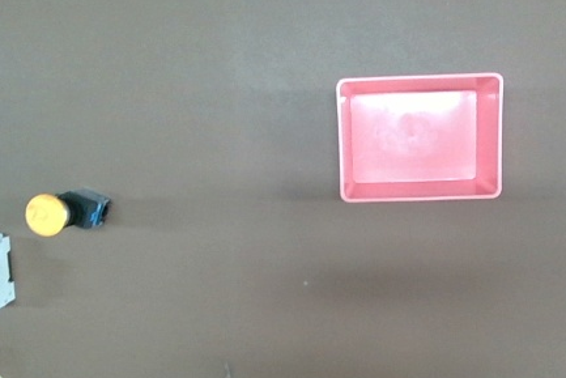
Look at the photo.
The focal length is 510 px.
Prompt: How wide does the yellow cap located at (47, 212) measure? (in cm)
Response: 4 centimeters.

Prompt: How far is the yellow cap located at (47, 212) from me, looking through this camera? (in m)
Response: 0.46 meters.

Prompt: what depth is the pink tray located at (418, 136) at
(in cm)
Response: 51 centimeters.

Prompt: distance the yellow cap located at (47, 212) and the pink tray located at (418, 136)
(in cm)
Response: 36 centimeters.

